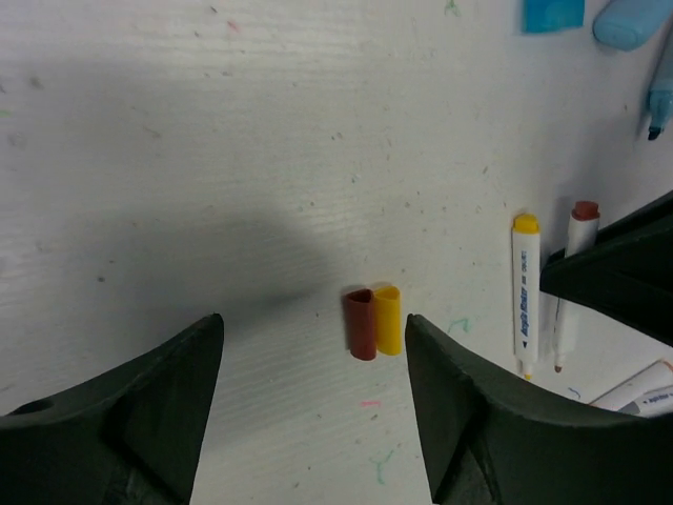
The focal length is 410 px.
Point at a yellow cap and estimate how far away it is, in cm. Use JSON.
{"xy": [389, 319], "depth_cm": 18.0}
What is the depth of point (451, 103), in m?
0.17
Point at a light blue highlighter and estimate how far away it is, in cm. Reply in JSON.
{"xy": [631, 24], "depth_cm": 17.9}
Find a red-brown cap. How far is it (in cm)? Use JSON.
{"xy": [361, 326], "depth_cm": 17.5}
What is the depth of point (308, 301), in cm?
17.0
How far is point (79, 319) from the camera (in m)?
0.13
